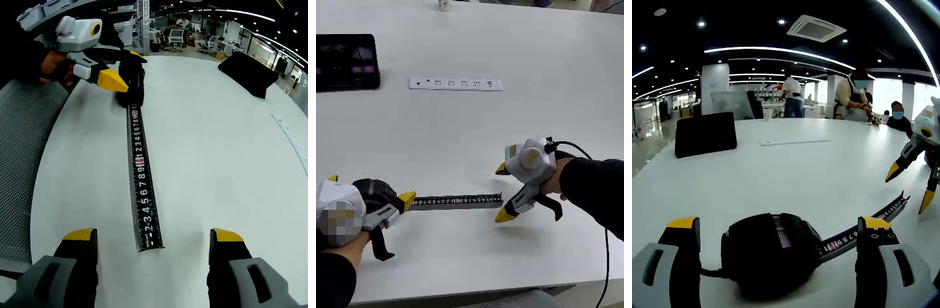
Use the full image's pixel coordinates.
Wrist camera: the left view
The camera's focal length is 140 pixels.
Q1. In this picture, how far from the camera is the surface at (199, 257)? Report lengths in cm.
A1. 11.1

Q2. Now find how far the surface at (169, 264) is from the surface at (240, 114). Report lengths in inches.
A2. 11.9

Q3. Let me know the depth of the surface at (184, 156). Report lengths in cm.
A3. 18.3

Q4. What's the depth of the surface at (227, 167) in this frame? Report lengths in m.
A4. 0.175

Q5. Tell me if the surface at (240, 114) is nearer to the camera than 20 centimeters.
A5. no

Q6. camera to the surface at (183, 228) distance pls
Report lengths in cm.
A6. 13.1

